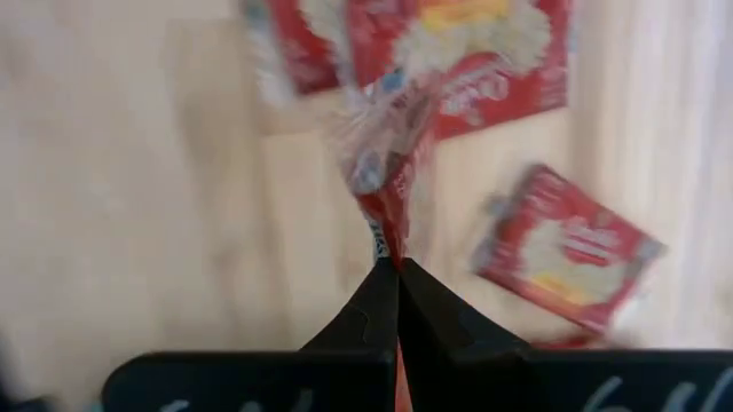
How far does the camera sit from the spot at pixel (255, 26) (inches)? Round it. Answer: 10 in, roughly.
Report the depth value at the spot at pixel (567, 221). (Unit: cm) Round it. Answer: It's about 33 cm away.
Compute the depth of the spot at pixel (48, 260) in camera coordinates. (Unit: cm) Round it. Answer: 25 cm.
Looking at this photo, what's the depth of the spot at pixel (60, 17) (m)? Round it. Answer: The camera is 0.22 m from the spot at pixel (60, 17).
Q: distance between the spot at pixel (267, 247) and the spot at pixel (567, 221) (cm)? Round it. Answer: ~26 cm
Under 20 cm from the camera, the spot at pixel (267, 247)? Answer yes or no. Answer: No.
